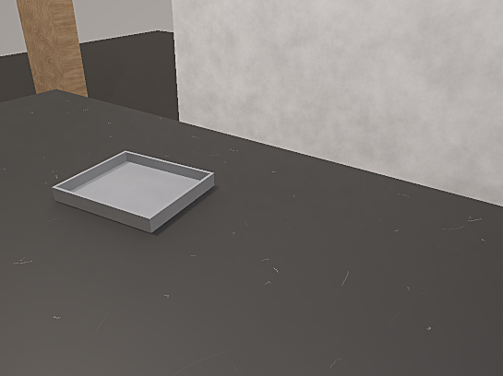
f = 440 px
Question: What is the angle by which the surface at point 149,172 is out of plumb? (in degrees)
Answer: 89°.

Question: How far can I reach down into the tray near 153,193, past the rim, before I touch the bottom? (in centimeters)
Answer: 1.2 cm.

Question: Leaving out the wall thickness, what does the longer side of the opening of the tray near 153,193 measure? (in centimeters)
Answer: 11.4 cm.

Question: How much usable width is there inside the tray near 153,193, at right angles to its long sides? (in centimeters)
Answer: 9.8 cm.

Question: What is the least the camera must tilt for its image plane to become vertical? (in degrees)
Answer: 28°.

